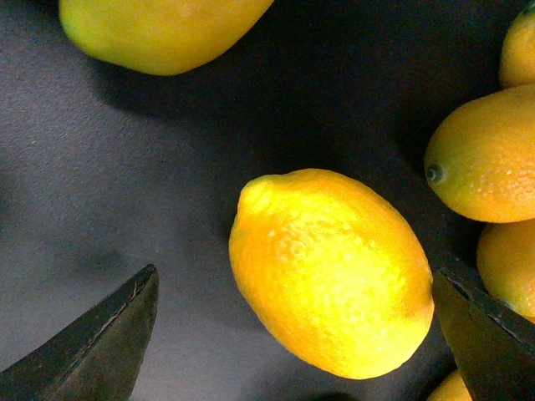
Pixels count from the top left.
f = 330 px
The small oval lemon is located 0.012m from the end effector's fingertips.
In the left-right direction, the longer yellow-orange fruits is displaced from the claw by 0.081m right.
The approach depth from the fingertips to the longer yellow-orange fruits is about 0.050m.
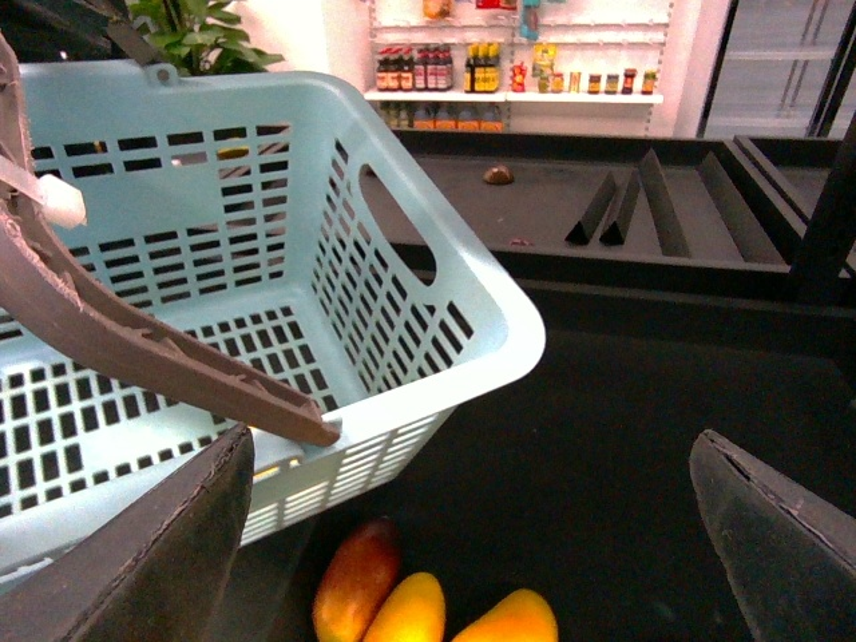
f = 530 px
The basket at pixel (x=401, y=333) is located 0.286m from the end effector's fingertips.
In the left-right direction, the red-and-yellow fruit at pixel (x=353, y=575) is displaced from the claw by 0.071m left.
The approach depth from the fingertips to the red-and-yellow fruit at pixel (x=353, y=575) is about 0.203m.
